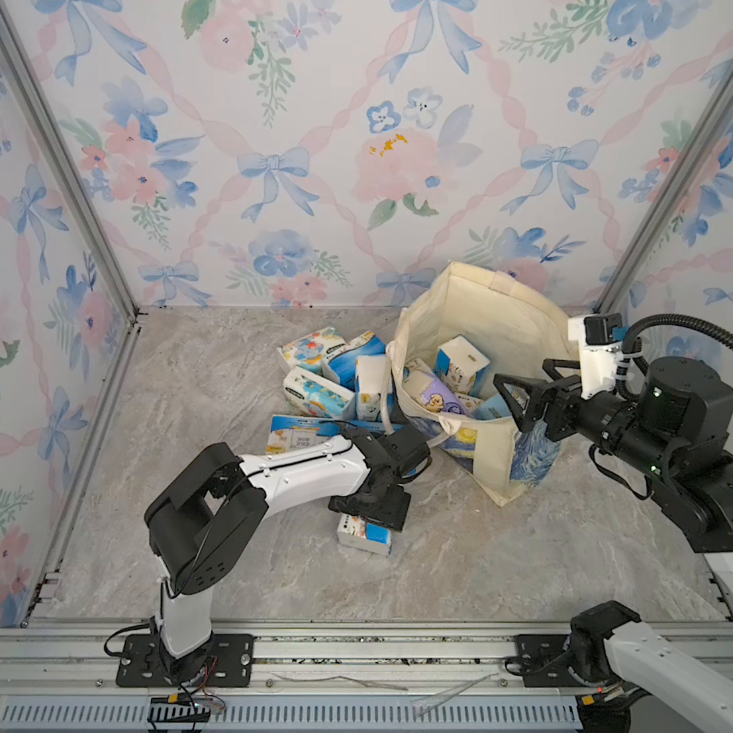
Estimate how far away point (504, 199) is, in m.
1.05
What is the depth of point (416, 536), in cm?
88.5
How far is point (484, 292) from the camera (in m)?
0.91
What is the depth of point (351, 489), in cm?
62.3
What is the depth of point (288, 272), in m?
1.19
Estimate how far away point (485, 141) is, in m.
0.95
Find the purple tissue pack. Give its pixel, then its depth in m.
(441, 398), 0.819 m
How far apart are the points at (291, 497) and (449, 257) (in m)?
0.79
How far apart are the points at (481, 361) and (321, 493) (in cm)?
51.9
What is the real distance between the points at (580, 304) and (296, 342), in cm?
74.4
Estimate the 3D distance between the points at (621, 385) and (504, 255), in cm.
68.1
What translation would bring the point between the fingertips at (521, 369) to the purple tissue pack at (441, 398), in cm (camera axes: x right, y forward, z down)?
-6.9, 17.3, 5.0
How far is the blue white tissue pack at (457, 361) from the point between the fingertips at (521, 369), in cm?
33.1
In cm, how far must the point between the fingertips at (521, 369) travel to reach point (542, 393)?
10.7
